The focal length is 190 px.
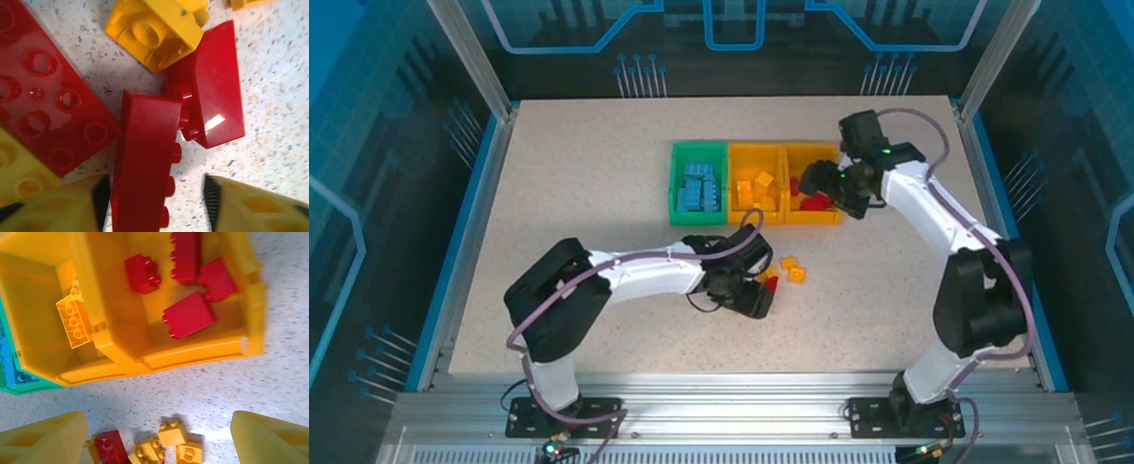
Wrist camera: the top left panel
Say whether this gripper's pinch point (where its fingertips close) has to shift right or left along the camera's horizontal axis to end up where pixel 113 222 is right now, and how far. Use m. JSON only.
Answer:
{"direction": "left", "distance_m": 0.019}

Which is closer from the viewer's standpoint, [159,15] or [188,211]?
[159,15]

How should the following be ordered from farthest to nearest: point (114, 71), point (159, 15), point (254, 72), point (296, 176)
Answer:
point (296, 176), point (254, 72), point (114, 71), point (159, 15)

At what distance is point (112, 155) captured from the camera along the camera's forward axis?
0.100 meters

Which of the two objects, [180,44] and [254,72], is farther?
[254,72]

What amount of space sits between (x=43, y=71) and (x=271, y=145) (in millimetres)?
140

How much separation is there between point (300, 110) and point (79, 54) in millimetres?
143

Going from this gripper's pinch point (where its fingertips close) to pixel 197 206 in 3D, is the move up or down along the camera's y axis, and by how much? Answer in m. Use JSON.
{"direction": "down", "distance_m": 0.025}

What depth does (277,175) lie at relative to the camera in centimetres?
13.4

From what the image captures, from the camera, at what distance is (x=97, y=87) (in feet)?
0.299

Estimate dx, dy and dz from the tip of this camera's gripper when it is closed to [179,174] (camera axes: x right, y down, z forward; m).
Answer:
(0.014, 0.001, 0.020)

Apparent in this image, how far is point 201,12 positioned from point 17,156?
0.095m

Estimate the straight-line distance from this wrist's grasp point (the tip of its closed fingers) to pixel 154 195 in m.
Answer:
0.016

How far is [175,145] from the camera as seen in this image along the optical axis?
7.6 centimetres

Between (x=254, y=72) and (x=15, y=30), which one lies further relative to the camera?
(x=254, y=72)

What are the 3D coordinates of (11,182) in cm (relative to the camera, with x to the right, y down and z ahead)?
(-5.4, 2.5, 7.1)

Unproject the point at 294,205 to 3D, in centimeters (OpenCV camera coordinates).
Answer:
(4.6, 3.0, 6.2)

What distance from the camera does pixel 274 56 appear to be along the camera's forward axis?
11.3 centimetres

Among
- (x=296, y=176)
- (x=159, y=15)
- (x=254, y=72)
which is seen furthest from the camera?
(x=296, y=176)

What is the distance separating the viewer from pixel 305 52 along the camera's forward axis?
119mm

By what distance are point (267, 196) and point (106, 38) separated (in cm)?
9.3

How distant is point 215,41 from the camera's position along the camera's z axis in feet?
0.225

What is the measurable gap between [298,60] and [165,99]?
0.343 ft

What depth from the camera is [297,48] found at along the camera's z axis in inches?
4.58

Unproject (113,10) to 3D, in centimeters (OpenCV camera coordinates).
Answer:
(-1.6, -4.1, 7.2)

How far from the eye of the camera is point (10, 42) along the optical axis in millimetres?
63
